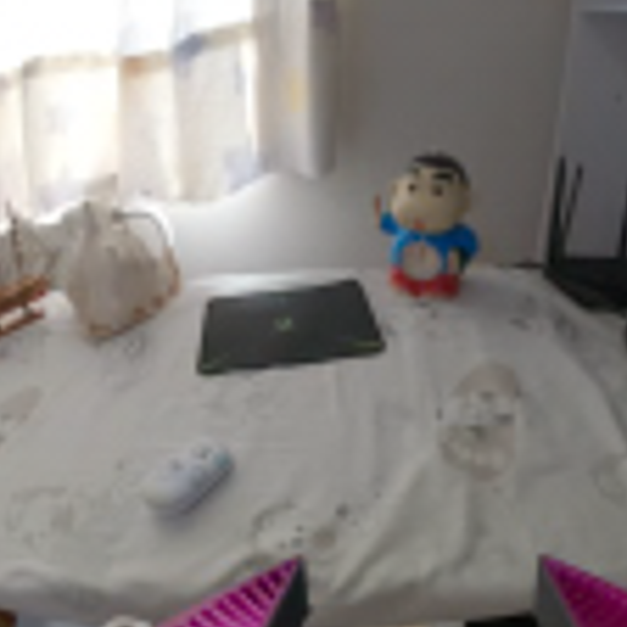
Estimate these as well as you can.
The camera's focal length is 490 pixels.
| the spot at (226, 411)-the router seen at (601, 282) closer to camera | the spot at (226, 411) |
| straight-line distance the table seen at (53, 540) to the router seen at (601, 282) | 89 centimeters |
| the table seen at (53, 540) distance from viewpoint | 40 centimeters |
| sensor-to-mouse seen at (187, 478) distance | 44 centimeters |
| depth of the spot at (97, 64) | 87 centimeters |
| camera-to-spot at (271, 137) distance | 96 centimeters |
